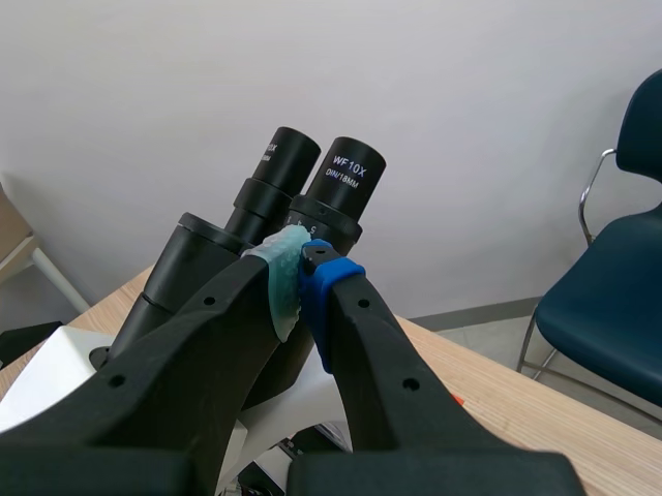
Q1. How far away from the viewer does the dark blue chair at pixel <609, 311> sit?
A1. 81.7 cm

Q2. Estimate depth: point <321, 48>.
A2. 86.6 cm

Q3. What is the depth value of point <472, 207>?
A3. 112.6 cm

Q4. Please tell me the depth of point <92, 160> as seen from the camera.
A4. 105.3 cm

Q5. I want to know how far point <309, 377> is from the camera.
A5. 21.3 cm

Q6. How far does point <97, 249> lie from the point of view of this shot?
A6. 125.7 cm

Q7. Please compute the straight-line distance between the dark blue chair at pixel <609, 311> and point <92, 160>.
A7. 127.5 cm

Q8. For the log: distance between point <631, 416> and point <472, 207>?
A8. 67.4 cm

